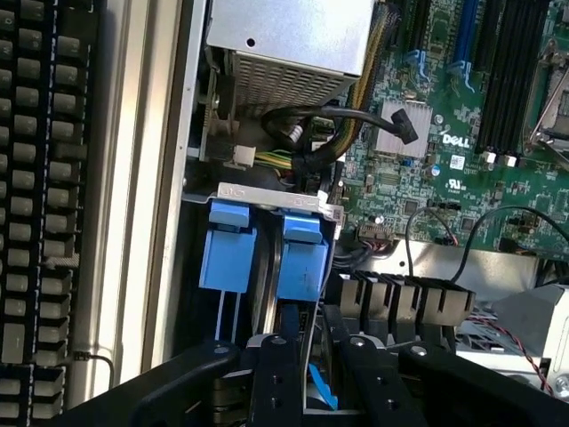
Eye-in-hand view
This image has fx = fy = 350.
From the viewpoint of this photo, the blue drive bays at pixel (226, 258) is 153 mm away.
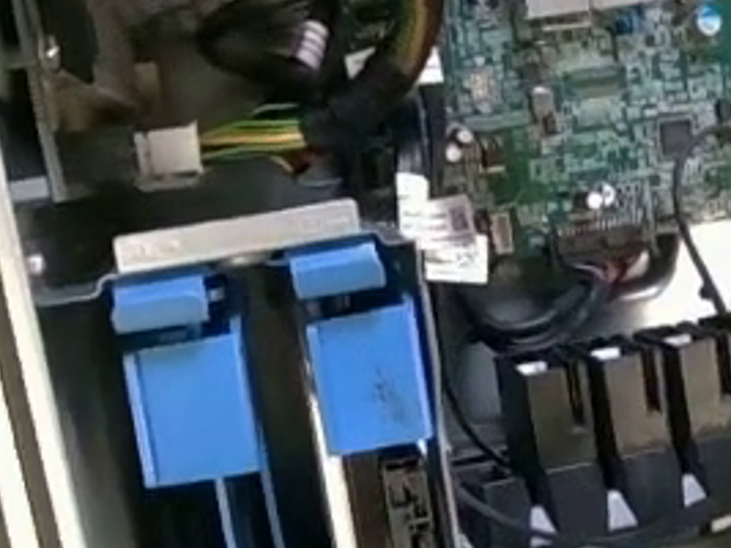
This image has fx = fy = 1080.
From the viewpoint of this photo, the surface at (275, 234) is 199 mm away.
